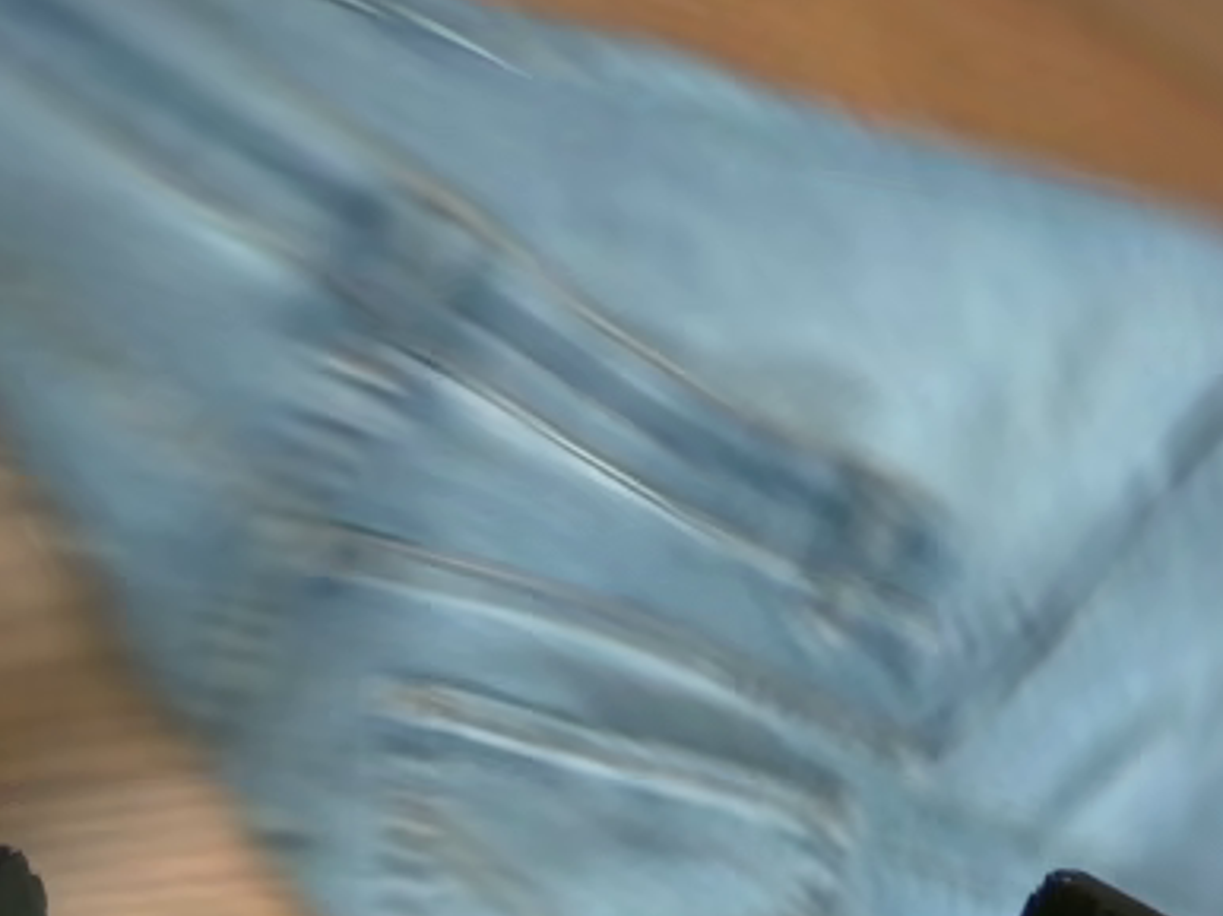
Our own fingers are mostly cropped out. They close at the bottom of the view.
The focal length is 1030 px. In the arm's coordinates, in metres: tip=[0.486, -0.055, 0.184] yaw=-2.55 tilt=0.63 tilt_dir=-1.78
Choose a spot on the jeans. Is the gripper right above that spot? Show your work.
Jeans: pixel (768, 511)
Spot straight below the gripper: (182, 648)
Gap right in the image ≈ 0.189 m
Gap up in the image ≈ 0.037 m
Image right, in the arm's axes = (cos(yaw), sin(yaw)) = (cos(-2.55), sin(-2.55)) = (-0.830, -0.558)
Image up, in the arm's axes = (-sin(yaw), cos(yaw)) = (0.558, -0.830)
Move = gap right · image right + gap up · image up = 0.189 · (-0.830, -0.558) + 0.037 · (0.558, -0.830) = (-0.136, -0.136) m
Target = tip + move = (0.486, -0.055) + (-0.136, -0.136) = (0.350, -0.191) m
Distance to move = √((-0.136)² + (-0.136)²) = 0.192 m
Lined up (within 0.02 m)? 0.192 ≥ 0.02, so no
